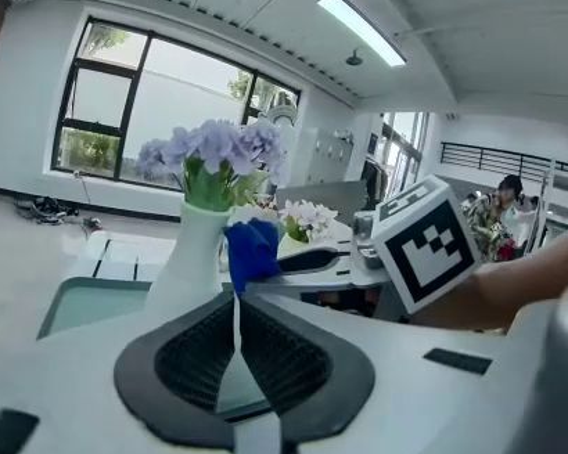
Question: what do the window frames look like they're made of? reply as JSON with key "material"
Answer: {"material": "metal"}

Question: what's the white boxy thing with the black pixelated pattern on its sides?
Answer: It's a cube with fiducial markers printed on it.

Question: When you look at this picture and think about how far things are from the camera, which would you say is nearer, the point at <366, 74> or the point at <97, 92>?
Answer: The point at <97, 92>.

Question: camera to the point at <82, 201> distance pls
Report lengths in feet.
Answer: Roughly 5.9 ft from the viewpoint.

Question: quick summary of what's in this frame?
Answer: A wrist or hand-held gripper holds a blue item by its thin white stem near vases of flowers on a white table, with another gripper carrying a marker cube alongside and a person in the background of a bright room.

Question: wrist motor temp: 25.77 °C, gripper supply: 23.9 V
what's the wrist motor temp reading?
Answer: The wrist motor temp is 25.77 °C.

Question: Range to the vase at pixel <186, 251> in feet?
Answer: 0.7 ft from the camera.

